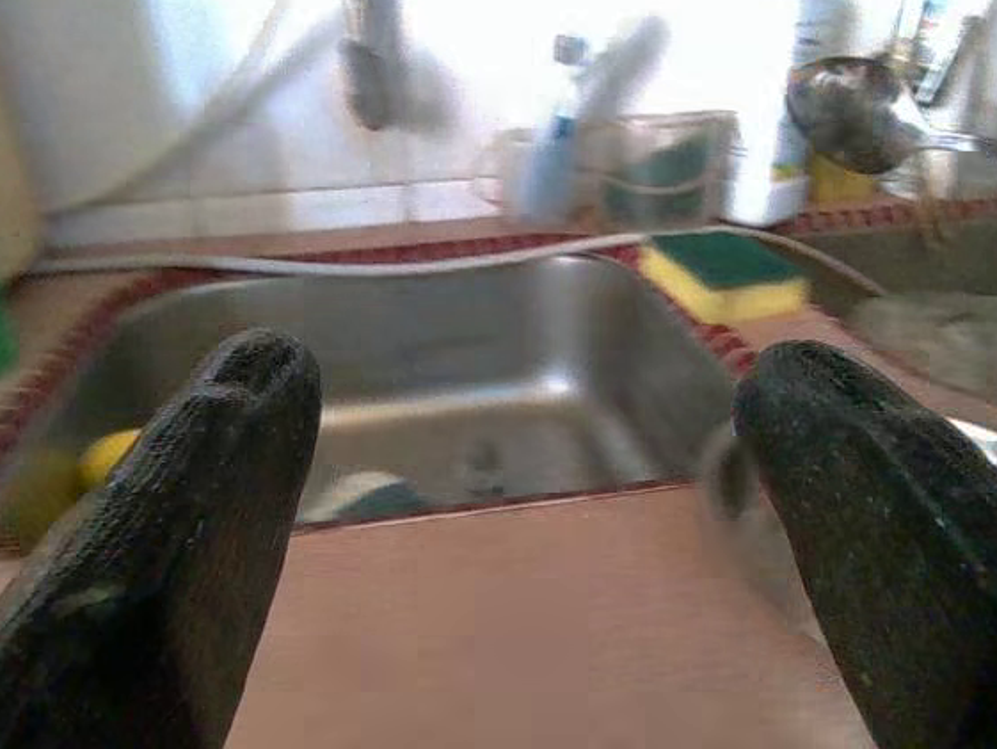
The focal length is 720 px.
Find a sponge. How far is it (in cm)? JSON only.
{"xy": [715, 260], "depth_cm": 47.6}
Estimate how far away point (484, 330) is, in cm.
60.8
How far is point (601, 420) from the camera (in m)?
0.59
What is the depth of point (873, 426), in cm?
7.5
